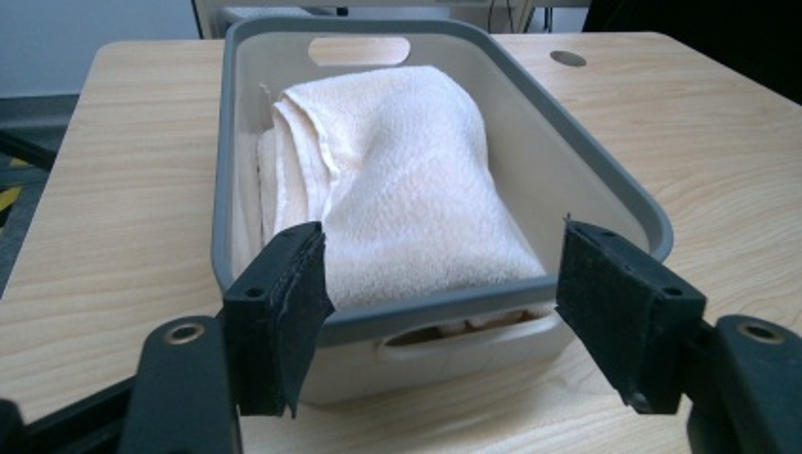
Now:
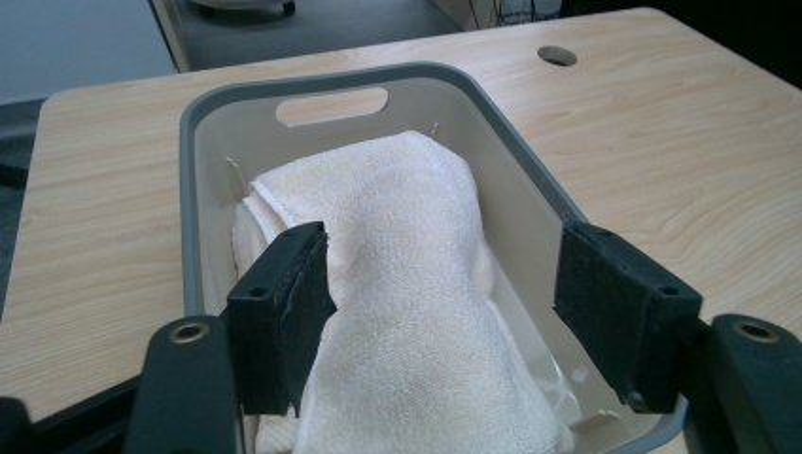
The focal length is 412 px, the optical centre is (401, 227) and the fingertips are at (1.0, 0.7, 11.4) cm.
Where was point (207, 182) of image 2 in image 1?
[242, 104]
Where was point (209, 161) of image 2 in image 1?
[245, 84]
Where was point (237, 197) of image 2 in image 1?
[265, 125]
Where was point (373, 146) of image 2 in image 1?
[394, 72]
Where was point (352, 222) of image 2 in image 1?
[369, 125]
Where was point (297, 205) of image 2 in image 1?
[322, 109]
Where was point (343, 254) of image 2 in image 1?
[358, 149]
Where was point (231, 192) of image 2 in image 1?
[261, 117]
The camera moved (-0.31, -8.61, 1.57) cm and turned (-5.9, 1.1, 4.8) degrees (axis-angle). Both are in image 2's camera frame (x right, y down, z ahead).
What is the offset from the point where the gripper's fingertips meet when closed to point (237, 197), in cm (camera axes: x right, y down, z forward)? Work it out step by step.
Match in image 1: (265, 125)
Lens distortion: small
Without the rotation = (265, 125) rotated by (5.9, -1.1, -4.8) degrees = (242, 91)
Parallax in y = 91 - 197 = -106 px
Pixels from centre = 91 - 227 = -136 px
Depth = (focal length * move down - pixels from centre * move ahead) / parallax = (412 * (-8.61) - (-136) * 1.57) / (-106) = (-3547.32 - (-213.52)) / (-106) = -3333.8 / (-106) = 31.5 cm
Right of the camera = (x - centre x) * depth / focal length = (237 - 401) * 31.5 / 412 = -12.5 cm
Down from the camera = (y - centre y) * depth / focal length = (197 - 227) * 31.5 / 412 = -2.3 cm
Offset = (right, down, depth) - fingertips = (-12.5, -2.3, 31.5) - (1.0, 0.7, 11.4) = (-13.5, -3.0, 20.1) cm
Would closing now pinch that exact spot? no
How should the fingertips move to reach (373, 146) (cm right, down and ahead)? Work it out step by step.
Match in image 1: (394, 72)
Lens distortion: small
Without the rotation = (394, 72) rotated by (5.9, -1.1, -4.8) degrees = (370, 23)
Parallax in y = 23 - 146 = -123 px
Pixels from centre = 23 - 227 = -204 px
Depth = (focal length * move down - pixels from centre * move ahead) / parallax = (412 * (-8.61) - (-204) * 1.57) / (-123) = (-3547.32 - (-320.28)) / (-123) = -3227.04 / (-123) = 26.2 cm
Right of the camera = (x - centre x) * depth / focal length = (373 - 401) * 26.2 / 412 = -1.8 cm
Down from the camera = (y - centre y) * depth / focal length = (146 - 227) * 26.2 / 412 = -5.2 cm
Offset = (right, down, depth) - fingertips = (-1.8, -5.2, 26.2) - (1.0, 0.7, 11.4) = (-2.8, -5.9, 14.8) cm
Would closing now pinch that exact spot? no
